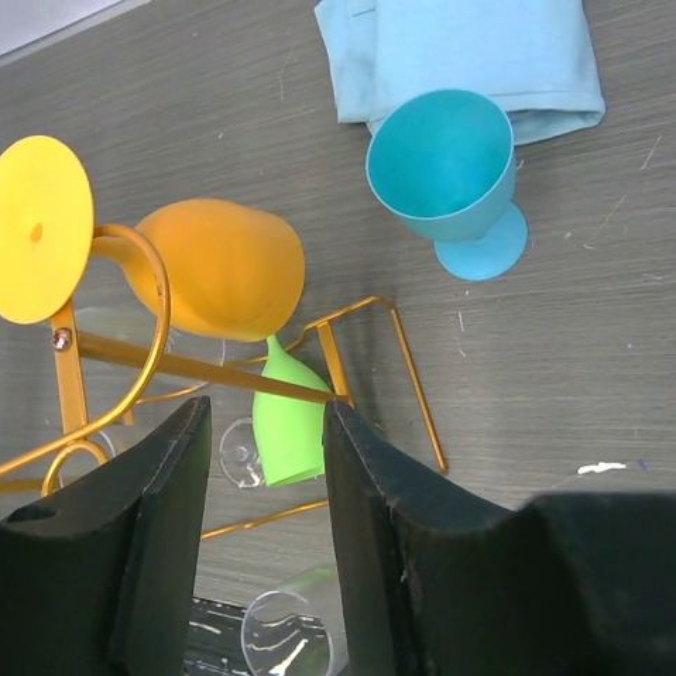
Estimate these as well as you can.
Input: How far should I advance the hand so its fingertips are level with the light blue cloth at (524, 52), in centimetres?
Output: 36.2 cm.
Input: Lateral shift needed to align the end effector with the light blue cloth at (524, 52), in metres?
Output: Right by 0.195 m.
